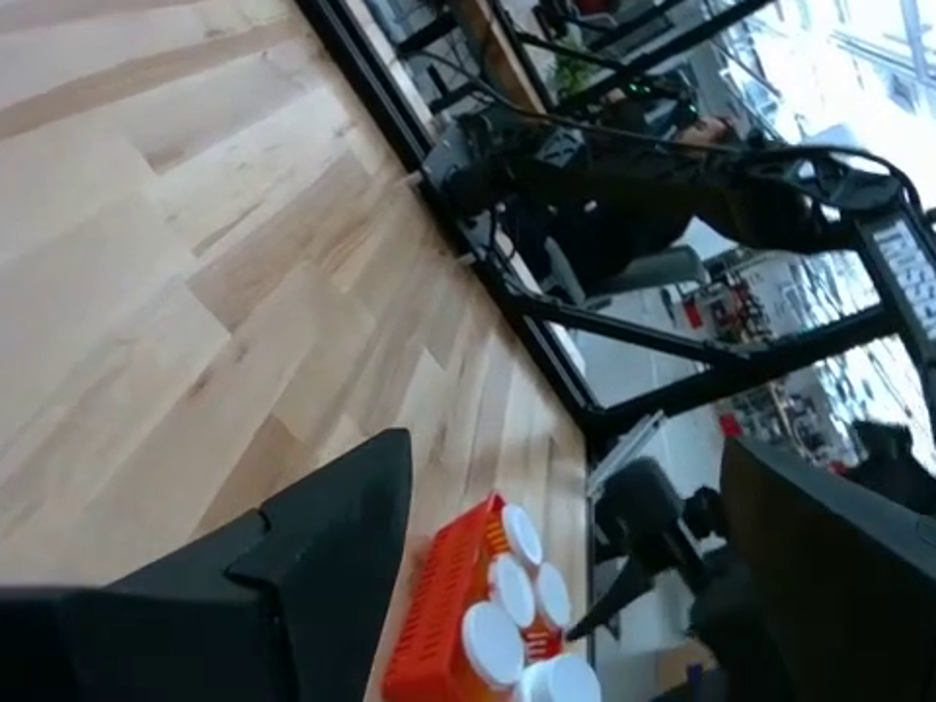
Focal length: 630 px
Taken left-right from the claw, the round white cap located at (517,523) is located 1.2 cm to the left.
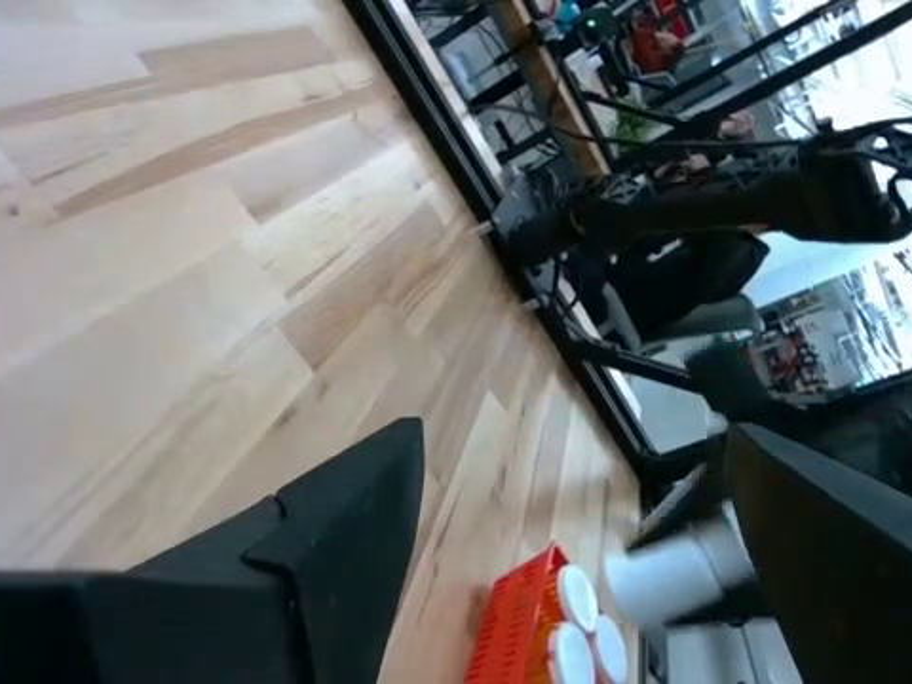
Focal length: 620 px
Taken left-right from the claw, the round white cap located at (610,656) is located 4.6 cm to the right.
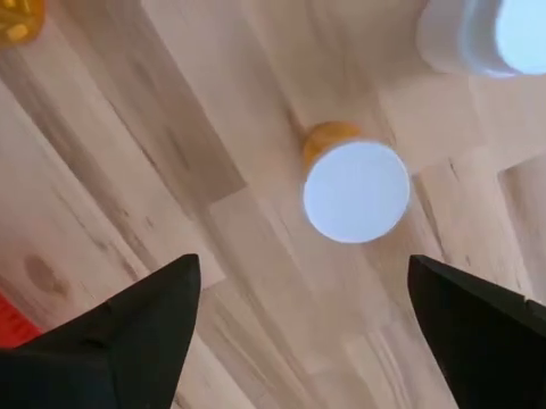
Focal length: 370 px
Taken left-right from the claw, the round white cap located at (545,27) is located 8.2 cm to the right.
